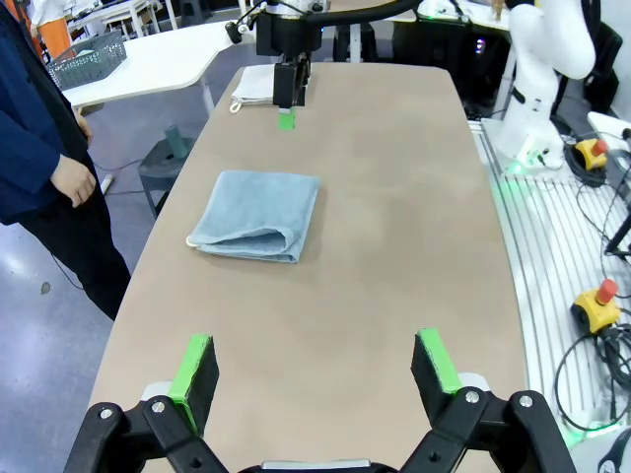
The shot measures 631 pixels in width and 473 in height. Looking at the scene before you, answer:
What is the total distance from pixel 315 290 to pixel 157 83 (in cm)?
88.8

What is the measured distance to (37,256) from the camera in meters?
1.73

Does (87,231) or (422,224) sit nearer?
(422,224)

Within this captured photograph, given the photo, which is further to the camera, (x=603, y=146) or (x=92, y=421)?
(x=603, y=146)

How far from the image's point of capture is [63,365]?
1.33 metres

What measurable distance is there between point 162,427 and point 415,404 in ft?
1.27

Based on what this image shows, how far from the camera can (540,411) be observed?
78mm

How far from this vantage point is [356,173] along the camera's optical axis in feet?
2.09

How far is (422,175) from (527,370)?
40.5 cm

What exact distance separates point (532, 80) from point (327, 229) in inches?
23.94

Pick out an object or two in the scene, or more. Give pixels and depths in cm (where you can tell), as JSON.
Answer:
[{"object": "grey-blue towel", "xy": [257, 215], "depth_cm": 59.2}, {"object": "grey mesh basket", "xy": [88, 62]}]

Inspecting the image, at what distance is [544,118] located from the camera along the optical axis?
0.72 meters

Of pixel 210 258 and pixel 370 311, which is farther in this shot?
pixel 210 258

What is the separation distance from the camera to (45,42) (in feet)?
7.45

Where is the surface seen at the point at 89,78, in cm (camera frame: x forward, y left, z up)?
(107.7, 86.2, 63.3)

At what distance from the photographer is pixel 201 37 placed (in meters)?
1.18

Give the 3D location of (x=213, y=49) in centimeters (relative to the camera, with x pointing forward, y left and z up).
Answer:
(108.5, 35.0, 67.3)

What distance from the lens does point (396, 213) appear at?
22.74 inches
